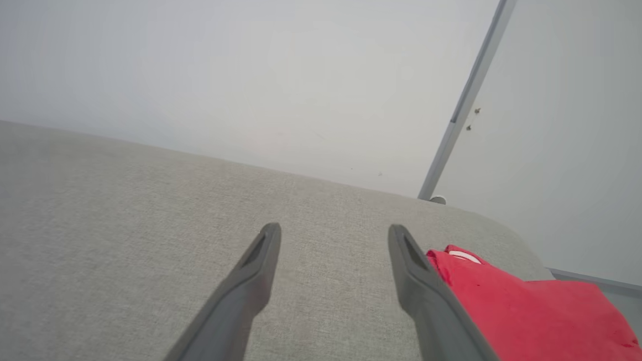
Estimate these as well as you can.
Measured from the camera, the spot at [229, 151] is 599 millimetres away.
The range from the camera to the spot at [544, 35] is 515 millimetres.
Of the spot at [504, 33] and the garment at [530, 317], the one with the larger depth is the spot at [504, 33].
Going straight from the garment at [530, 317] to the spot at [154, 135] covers 690 millimetres.
